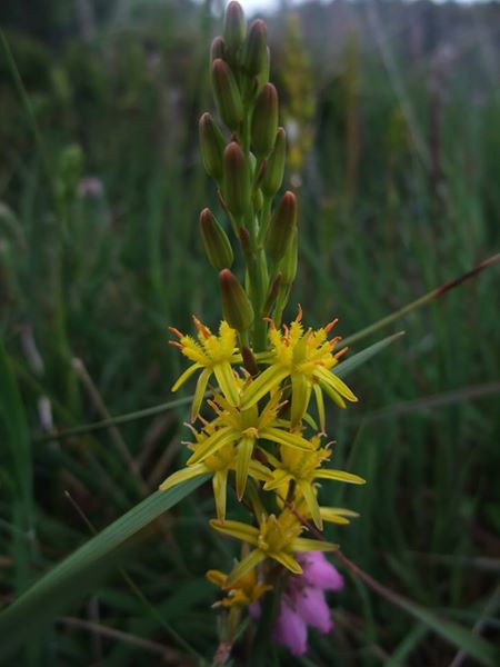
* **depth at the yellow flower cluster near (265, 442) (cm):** 13
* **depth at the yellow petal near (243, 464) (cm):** 12
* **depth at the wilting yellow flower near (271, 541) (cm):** 13
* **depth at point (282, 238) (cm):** 13
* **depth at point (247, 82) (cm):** 13
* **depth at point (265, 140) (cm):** 13
